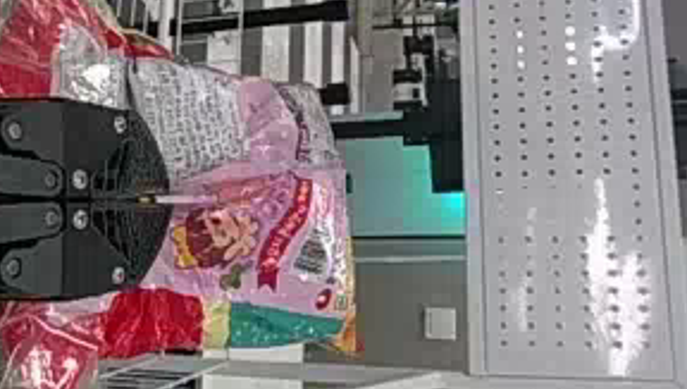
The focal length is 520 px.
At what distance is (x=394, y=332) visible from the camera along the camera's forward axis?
210.7 cm

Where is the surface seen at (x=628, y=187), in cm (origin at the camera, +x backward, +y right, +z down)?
(-48.2, 26.7, -0.7)

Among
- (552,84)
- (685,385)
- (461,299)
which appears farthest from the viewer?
(461,299)

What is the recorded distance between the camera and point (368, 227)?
222.8 cm

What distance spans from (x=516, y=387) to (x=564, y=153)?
22.4 cm

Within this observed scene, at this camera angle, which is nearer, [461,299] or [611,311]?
[611,311]

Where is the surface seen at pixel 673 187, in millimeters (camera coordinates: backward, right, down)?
(-475, 305, -7)

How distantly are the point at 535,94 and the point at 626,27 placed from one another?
110 millimetres

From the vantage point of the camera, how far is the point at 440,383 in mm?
484

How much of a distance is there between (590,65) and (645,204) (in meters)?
0.143

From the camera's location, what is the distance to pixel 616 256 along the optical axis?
474 mm

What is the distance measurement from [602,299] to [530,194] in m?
0.114

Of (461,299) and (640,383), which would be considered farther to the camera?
(461,299)

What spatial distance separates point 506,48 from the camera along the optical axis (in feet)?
1.719

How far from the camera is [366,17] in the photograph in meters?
6.286

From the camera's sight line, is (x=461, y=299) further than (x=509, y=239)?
Yes

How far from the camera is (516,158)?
0.504m

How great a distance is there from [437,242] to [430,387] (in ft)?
5.711

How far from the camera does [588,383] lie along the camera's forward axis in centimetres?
45.7

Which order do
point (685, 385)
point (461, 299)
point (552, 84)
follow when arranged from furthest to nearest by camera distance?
point (461, 299) → point (552, 84) → point (685, 385)

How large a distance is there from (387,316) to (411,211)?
0.448 m

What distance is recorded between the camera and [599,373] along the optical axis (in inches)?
18.10

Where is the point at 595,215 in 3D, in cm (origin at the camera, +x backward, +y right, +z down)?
(-48.4, 23.6, 2.0)
